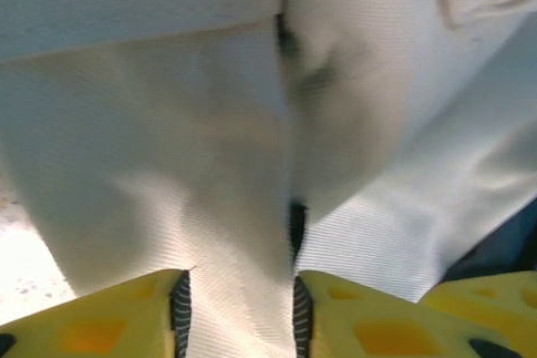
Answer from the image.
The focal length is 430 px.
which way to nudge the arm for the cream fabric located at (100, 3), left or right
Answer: left
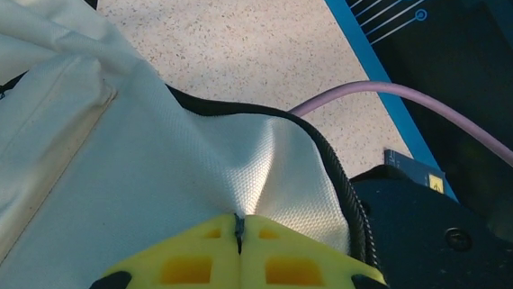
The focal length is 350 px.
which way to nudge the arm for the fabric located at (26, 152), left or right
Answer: left
